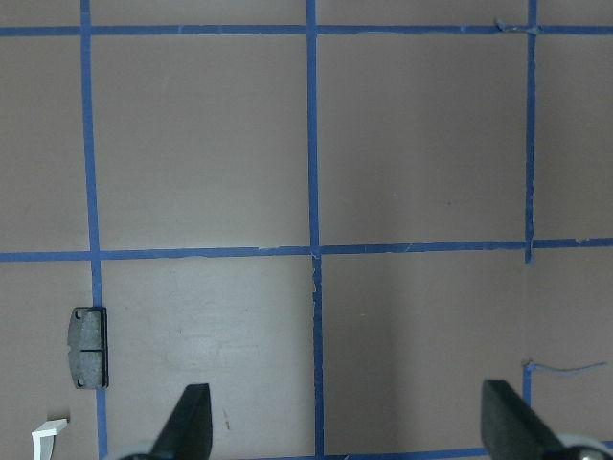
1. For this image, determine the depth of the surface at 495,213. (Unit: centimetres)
50.0 centimetres
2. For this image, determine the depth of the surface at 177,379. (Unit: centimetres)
49.4 centimetres
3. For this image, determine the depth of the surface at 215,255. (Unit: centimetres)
48.8 centimetres
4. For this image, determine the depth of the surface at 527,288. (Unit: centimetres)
50.7 centimetres
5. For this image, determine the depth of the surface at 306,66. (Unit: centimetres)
48.2 centimetres
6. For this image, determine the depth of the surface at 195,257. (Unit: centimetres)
48.7 centimetres
